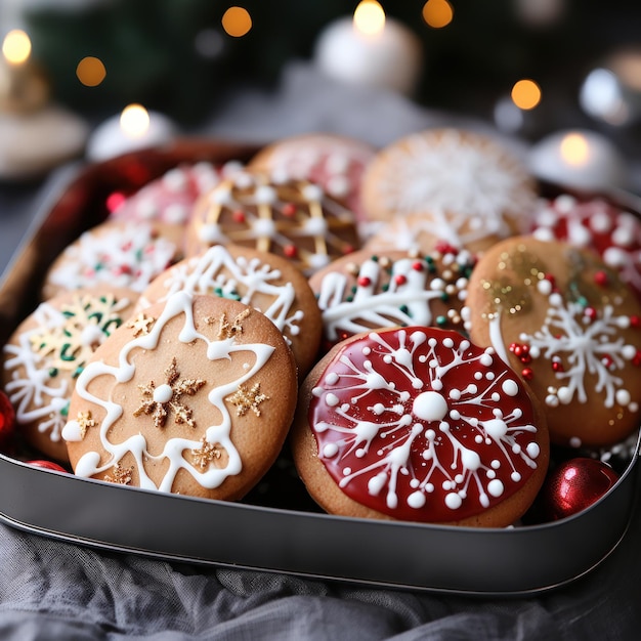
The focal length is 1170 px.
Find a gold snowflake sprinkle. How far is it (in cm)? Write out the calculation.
Location: (169, 397)
Endpoints: (135, 416), (201, 379)
Apparent size = √((201 − 135)² + (416 − 379)²) = 76 px
Physical size ≈ 2.2 cm
Distance from the camera = focal length × physical size ÷ apparent size = 1170 × 2.2 ÷ 76 = 33.9 cm
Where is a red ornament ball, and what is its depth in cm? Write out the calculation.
Location: (574, 486)
Endpoints: (541, 507), (609, 466)
Apparent size = √((609 − 541)² + (507 − 466)²) = 79 px
Physical size ≈ 2.4 cm
Distance from the camera = focal length × physical size ÷ apparent size = 1170 × 2.4 ÷ 79 = 35.5 cm
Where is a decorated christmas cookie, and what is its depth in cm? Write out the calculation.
Location: (419, 431)
Endpoints: (298, 409), (548, 456)
Apparent size = √((548 − 298)² + (456 − 409)²) = 254 px
Physical size ≈ 7.3 cm
Distance from the camera = focal length × physical size ÷ apparent size = 1170 × 7.3 ÷ 254 = 33.6 cm
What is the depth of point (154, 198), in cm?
45.0
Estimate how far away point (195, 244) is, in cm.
40.8
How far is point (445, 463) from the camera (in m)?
0.333
